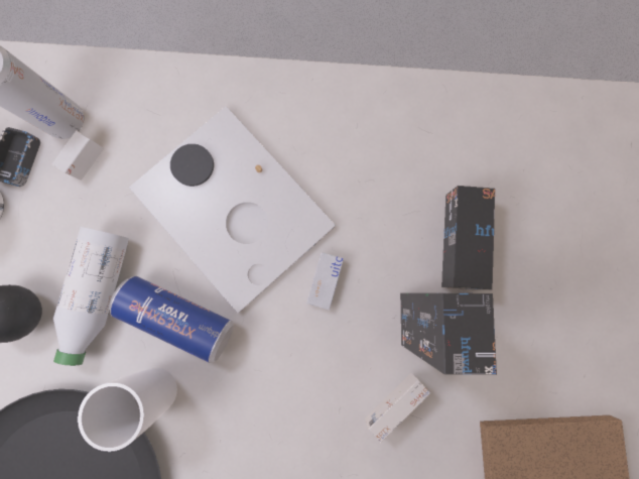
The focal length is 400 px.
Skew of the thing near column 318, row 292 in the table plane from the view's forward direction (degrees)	19
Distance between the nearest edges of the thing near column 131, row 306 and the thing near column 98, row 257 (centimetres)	1
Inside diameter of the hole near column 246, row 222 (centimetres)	5
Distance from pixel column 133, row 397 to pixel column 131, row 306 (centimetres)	12
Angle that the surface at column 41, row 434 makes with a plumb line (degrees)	90
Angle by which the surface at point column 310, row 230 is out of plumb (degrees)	90
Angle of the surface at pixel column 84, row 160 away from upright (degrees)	0
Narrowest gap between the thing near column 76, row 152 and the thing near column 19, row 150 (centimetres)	5
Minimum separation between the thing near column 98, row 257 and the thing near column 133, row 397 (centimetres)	6
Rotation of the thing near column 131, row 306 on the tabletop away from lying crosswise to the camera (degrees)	25
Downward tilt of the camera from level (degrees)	83
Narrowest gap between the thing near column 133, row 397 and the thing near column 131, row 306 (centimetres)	4
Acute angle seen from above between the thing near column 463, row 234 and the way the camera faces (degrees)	8
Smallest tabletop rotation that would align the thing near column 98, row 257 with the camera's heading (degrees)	16
